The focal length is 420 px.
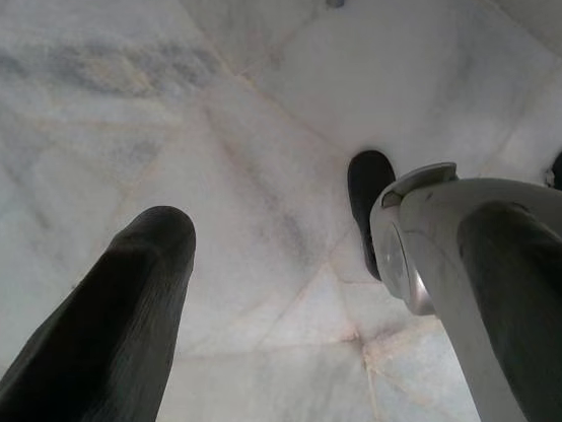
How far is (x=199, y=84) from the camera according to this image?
58.8cm

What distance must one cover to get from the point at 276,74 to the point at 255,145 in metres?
0.104

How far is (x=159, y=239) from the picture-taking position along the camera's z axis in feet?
0.277

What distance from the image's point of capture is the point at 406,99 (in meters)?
0.563

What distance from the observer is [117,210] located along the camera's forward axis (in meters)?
0.628

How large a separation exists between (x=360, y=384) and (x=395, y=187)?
44.1cm

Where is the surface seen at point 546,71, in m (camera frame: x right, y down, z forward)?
(0.366, -0.193, 0.542)

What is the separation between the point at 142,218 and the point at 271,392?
2.033 ft

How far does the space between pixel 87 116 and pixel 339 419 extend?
60.1cm

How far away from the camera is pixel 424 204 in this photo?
0.210 m

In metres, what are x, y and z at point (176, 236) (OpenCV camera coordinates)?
(-0.023, 0.006, 0.090)

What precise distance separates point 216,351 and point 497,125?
1.754 ft

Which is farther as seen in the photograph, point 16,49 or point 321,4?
point 16,49

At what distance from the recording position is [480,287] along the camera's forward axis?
89 mm

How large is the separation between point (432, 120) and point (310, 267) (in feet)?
0.900

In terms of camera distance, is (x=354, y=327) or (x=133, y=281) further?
(x=354, y=327)

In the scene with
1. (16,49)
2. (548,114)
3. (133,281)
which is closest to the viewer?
(133,281)

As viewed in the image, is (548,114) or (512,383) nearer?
(512,383)

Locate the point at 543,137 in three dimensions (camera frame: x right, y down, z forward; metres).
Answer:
(0.368, -0.103, 0.554)

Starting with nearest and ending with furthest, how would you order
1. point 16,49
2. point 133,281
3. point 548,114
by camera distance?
point 133,281
point 548,114
point 16,49

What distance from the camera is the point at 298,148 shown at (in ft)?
1.925

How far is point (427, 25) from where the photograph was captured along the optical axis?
21.61 inches

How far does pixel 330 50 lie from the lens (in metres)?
0.564
